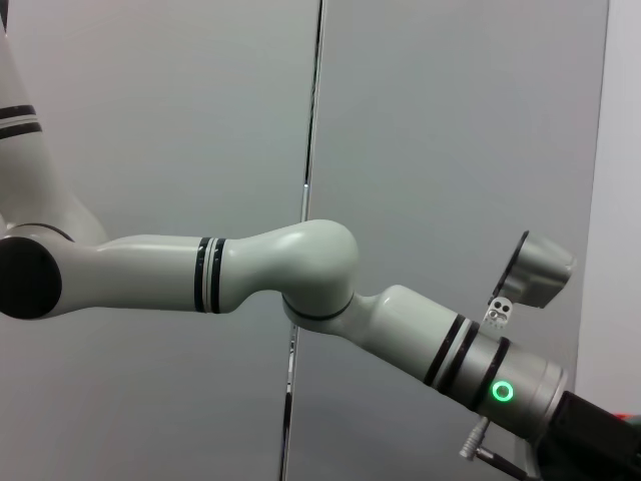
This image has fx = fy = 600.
| point (58,29) z-depth | 0.741m |
| lens-to-point (273,162) distance | 0.769m |
| point (433,274) camera distance | 0.788m |
| measured distance point (525,143) to the plain grey wall at (451,120) | 0.106m |
| the plain grey wall at (451,120) depth | 0.802m |
| point (377,142) z distance from camera | 0.786m |
| estimated depth of point (308,150) | 0.778m |
